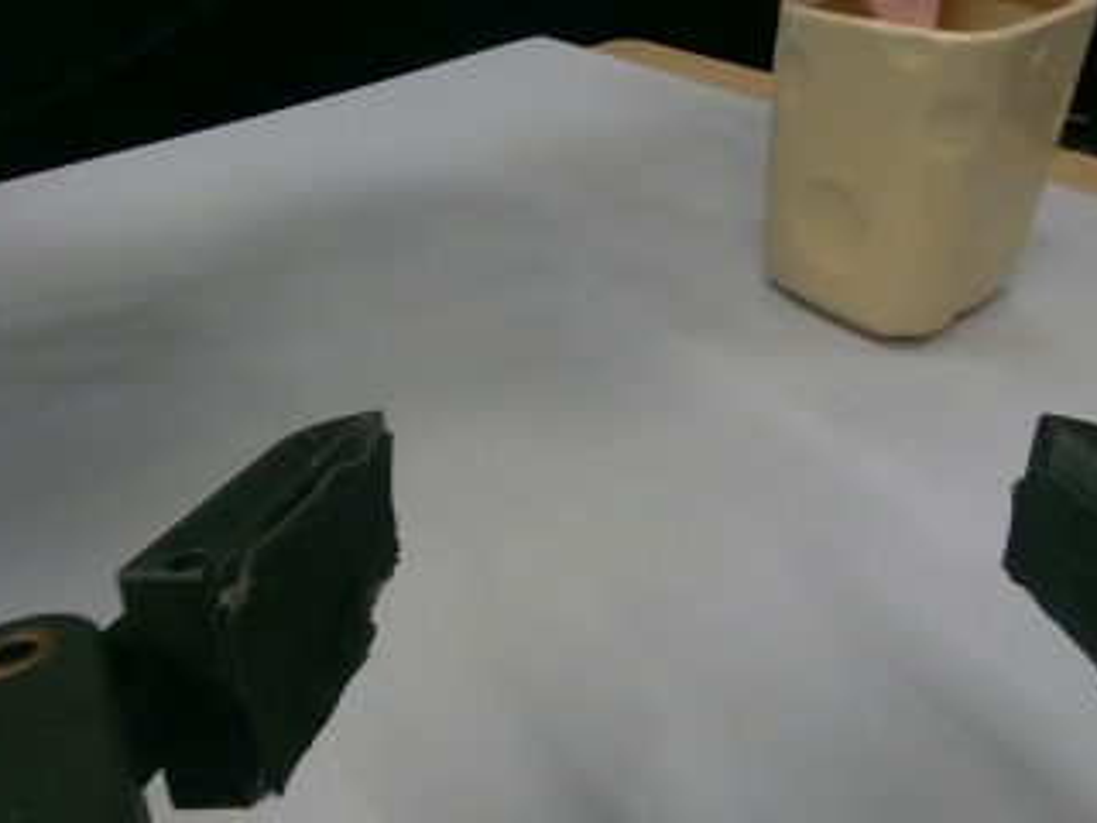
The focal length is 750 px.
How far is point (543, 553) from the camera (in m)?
0.216
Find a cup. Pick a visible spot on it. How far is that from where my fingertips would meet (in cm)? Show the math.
Where the fingertips would meet: pixel (685, 454), depth ≈ 11.2 cm
Cup: pixel (917, 111), depth ≈ 22.1 cm
Ahead = object depth - fingertip depth = 22.1 - 11.2 = 10.9 cm
Right of the fingertips ≈ 7.8 cm
Down from the fingertips ≈ -9.6 cm
Total distance = √(ahead² + right² + down²) = √(10.9² + 7.8² + (-9.6)²) = 16.5 cm
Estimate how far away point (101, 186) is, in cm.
43.4
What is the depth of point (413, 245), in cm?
36.1
